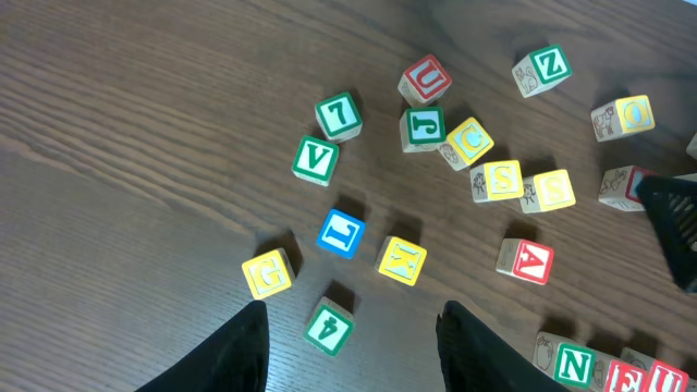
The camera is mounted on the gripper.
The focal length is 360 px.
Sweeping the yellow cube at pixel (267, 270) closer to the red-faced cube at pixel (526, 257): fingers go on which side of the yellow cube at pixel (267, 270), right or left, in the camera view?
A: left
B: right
A
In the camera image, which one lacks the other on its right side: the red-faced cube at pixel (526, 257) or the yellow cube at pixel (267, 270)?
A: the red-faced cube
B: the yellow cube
A
